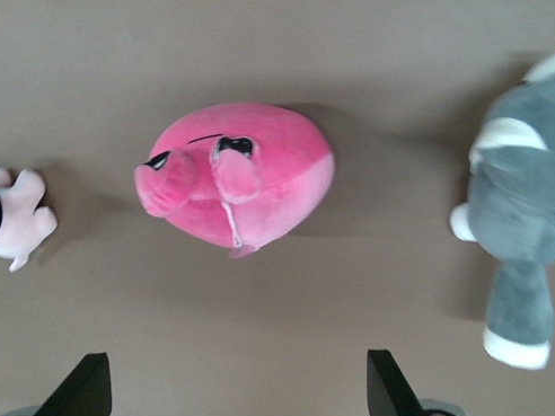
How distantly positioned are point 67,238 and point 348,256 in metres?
0.40

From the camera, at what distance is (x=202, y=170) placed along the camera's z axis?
357 mm

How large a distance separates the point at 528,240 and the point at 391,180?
14.9cm

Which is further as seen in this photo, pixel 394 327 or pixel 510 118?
pixel 394 327

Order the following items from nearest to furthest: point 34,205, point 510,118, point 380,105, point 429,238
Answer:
point 510,118 < point 380,105 < point 429,238 < point 34,205

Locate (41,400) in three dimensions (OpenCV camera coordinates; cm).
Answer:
(-40.7, 33.2, 74.2)

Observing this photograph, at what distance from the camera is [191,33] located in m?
0.48

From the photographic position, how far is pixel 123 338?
650 millimetres

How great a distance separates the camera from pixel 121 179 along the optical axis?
0.56 meters

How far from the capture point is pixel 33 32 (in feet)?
1.74

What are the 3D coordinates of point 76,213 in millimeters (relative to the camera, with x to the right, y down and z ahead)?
(-280, 8, 599)

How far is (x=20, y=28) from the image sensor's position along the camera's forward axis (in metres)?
0.53

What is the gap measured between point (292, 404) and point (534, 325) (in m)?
0.35

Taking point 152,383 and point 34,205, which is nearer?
point 34,205

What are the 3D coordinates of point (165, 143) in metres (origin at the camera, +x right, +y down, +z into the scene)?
(-0.100, -0.058, 0.387)

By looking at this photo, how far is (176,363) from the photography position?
639 millimetres

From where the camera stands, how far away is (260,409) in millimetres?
627

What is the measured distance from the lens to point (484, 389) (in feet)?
1.74

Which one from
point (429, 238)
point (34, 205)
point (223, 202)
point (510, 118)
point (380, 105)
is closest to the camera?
point (510, 118)

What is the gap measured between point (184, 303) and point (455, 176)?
382 mm

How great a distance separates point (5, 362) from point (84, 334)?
19.4cm

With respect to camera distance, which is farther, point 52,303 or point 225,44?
point 52,303

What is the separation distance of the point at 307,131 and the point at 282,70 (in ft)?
0.33
